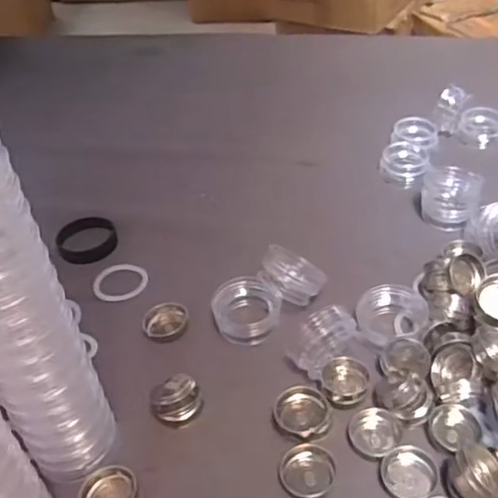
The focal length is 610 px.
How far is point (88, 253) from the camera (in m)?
0.727
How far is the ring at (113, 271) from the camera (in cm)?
69.2
